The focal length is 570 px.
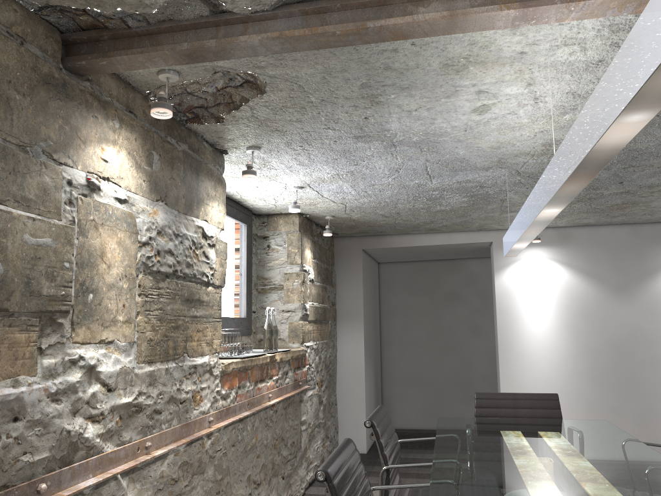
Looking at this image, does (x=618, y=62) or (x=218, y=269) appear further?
(x=218, y=269)

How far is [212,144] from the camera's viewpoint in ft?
9.45

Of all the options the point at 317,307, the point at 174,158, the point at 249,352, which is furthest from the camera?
the point at 317,307

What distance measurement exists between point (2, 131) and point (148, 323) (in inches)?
36.2

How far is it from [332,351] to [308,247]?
4.17 feet

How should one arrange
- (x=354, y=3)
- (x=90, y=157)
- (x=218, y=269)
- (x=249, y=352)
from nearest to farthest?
(x=354, y=3) < (x=90, y=157) < (x=218, y=269) < (x=249, y=352)

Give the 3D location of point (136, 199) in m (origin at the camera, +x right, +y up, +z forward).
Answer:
(-0.73, 0.18, 2.16)

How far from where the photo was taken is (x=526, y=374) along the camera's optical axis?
538 centimetres

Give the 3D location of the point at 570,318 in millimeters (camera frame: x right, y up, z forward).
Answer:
(2250, -657, 5370)

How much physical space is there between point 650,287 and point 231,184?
4.00 m

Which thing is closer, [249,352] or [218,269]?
[218,269]

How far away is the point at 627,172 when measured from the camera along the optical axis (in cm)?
351

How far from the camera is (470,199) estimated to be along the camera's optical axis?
4.21 meters

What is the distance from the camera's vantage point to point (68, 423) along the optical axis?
1690 mm

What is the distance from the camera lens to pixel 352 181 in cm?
363

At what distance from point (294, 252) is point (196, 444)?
2.23 meters

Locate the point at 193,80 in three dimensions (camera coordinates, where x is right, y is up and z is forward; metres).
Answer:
(-0.51, 0.62, 2.12)

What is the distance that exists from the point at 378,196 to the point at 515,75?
2.02 m

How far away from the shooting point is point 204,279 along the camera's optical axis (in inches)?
106

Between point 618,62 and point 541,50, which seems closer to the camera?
point 618,62

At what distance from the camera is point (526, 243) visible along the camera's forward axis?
9.21ft

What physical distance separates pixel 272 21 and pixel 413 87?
28.2 inches

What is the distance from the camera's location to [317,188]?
3806mm
